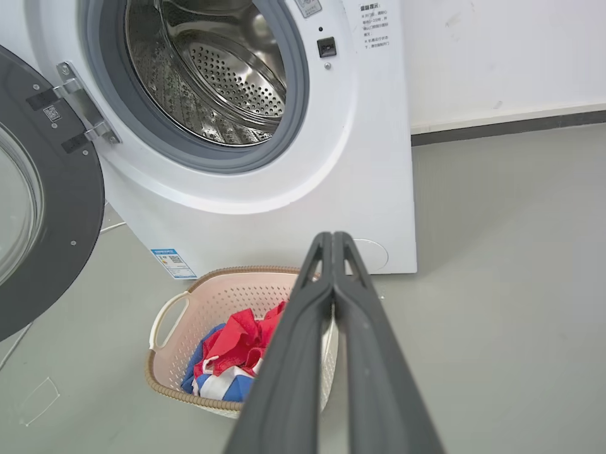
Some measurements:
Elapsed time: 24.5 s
**I want to know how far the point at 579,369 is from the camera. Report lengths in millimeters. A rough figure will do.**
The camera sees the point at 579,369 at a depth of 456 mm.

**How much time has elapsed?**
24.5 seconds

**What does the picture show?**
A gripper points toward a basket of red, blue and white fabric on a grey floor, in front of an open white washing machine.

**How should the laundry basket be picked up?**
Grip it by a side handle.

**Estimate how far from the lens the point at 59,81 is. Report lengths in millimeters. A rough figure will do.**
Measured from the camera, the point at 59,81 is 514 mm away.

**How far from the camera would you say the door at 75,208 is in millimeters? A rough figure will do.**
The door at 75,208 is at a depth of 536 mm.

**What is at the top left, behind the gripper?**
It is a white front-loading washing machine with its door open.

